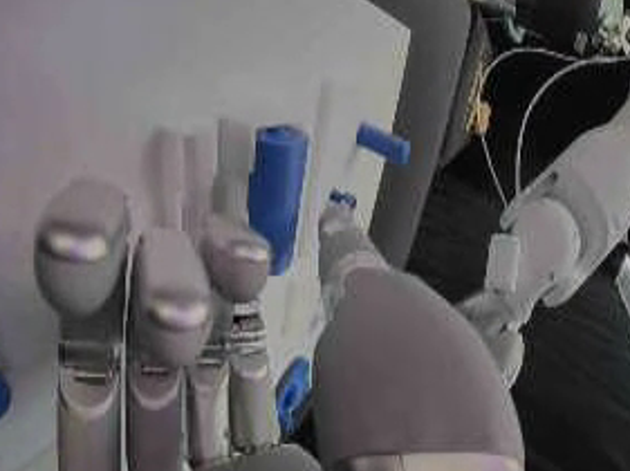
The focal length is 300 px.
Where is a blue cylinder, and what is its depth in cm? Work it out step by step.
Location: (274, 191)
Edge pixels: (249, 196), (298, 202)
Size in the image = √((298 − 249)² + (202 − 196)²) = 49 px
True size ≈ 2.4 cm
Distance from the camera = focal length × true size / size in the image = 300 × 2.4 / 49 = 14.7 cm
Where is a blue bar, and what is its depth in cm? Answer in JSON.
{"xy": [395, 151], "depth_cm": 21.3}
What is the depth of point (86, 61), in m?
0.079
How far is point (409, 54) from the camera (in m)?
0.282
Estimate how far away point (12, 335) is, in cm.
8.8
